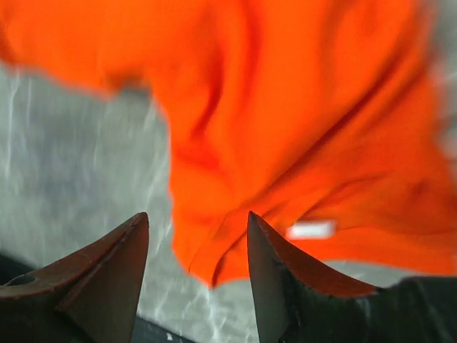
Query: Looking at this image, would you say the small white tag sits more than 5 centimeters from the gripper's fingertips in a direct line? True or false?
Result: True
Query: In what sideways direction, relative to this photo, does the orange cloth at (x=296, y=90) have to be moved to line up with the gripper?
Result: left
